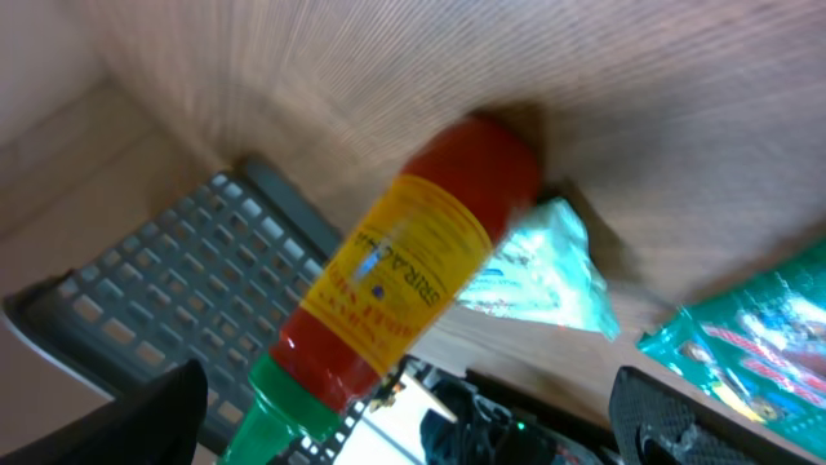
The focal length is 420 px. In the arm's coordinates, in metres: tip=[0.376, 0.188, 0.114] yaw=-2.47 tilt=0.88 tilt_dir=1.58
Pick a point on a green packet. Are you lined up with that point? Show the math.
Green packet: pixel (741, 342)
Where the gripper would land if lowered vertically: (625, 77)
Gap right in the image ≈ 0.099 m
Gap up in the image ≈ -0.084 m
Image right, in the arm's axes = (cos(yaw), sin(yaw)) = (cos(-2.47), sin(-2.47)) = (-0.783, -0.622)
Image up, in the arm's axes = (-sin(yaw), cos(yaw)) = (0.622, -0.783)
Move = gap right * image right + gap up * image up = 0.099 * (-0.783, -0.622) + (-0.084) * (0.622, -0.783) = (-0.130, 0.004) m
Target = tip + move = (0.376, 0.188) + (-0.130, 0.004) = (0.246, 0.192) m
Length of the move = sqrt((-0.130)^2 + 0.004^2) = 0.130 m
Lined up (within 0.02 m)? 0.130 >= 0.02, so no
